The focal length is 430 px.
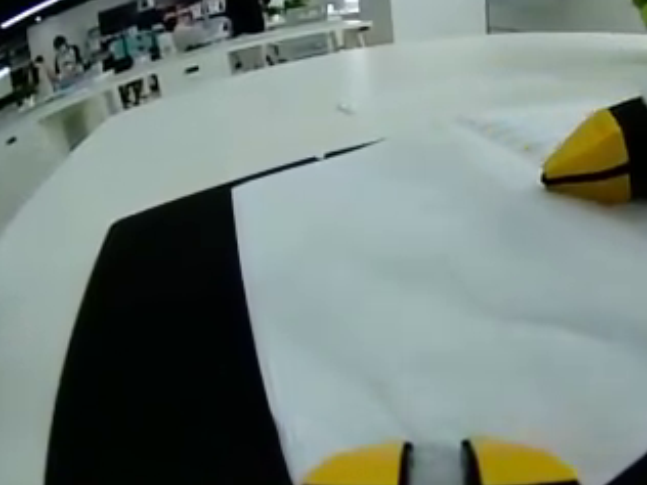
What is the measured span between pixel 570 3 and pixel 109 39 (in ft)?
17.16

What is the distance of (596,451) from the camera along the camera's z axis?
96 millimetres

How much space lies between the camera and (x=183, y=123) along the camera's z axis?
0.60 m

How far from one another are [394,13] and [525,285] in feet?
9.17

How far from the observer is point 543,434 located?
107 mm

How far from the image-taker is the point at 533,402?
118 millimetres

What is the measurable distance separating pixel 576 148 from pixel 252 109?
0.47 metres

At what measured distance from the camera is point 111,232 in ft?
1.05

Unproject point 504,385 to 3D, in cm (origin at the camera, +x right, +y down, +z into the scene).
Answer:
(5.8, 4.8, 12.7)

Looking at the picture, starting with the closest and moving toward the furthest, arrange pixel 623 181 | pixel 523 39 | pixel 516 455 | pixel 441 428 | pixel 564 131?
pixel 516 455 → pixel 441 428 → pixel 623 181 → pixel 564 131 → pixel 523 39

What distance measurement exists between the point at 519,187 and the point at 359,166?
0.395 ft

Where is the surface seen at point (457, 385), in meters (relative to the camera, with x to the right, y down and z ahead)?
(0.043, 0.048, 0.133)

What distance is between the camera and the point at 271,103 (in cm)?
58.7

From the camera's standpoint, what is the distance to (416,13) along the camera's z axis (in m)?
2.53

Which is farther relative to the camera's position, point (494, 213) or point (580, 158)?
point (494, 213)

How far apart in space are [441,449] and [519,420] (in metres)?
0.03

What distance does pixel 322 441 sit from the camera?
130 millimetres

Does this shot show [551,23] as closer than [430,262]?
No

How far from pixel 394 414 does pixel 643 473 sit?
3.25 inches

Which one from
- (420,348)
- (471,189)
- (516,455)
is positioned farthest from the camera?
(471,189)

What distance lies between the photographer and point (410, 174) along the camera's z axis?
27.7cm

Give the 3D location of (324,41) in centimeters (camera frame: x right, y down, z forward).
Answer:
(-7.2, -187.6, 378.4)

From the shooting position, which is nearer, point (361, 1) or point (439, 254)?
point (439, 254)
